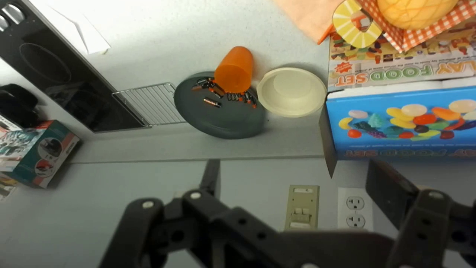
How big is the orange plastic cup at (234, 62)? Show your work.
Physical size ≈ 9.9 cm
Edge pixels: (231, 92), (236, 46)
Size in pixels = √((236 − 231)² + (92 − 46)²) = 46 px
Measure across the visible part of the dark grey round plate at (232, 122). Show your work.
Physical size ≈ 26.0 cm
Edge pixels: (179, 84), (257, 134)
Size in pixels = √((257 − 179)² + (134 − 84)²) = 93 px
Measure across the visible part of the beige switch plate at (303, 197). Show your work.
Physical size ≈ 6.9 cm
Edge pixels: (287, 207), (318, 208)
Size in pixels = √((318 − 287)² + (208 − 207)²) = 31 px
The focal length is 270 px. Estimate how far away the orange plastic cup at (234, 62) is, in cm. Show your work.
Depth = focal length × physical size ÷ size in pixels = 270 × 9.9 ÷ 46 = 58.1 cm
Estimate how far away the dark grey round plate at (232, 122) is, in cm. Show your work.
Depth = focal length × physical size ÷ size in pixels = 270 × 26.0 ÷ 93 = 75.5 cm
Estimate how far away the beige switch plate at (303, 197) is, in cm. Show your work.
Depth = focal length × physical size ÷ size in pixels = 270 × 6.9 ÷ 31 = 60.1 cm
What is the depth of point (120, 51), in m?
0.696
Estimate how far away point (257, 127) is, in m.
0.771
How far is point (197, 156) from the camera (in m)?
0.857
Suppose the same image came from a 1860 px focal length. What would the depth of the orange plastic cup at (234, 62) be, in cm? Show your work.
Depth = focal length × physical size ÷ size in pixels = 1860 × 9.9 ÷ 46 = 400.3 cm
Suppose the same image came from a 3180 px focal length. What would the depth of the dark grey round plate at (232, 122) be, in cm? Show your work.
Depth = focal length × physical size ÷ size in pixels = 3180 × 26.0 ÷ 93 = 889.0 cm
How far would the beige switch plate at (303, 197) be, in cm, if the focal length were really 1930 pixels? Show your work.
Depth = focal length × physical size ÷ size in pixels = 1930 × 6.9 ÷ 31 = 429.6 cm
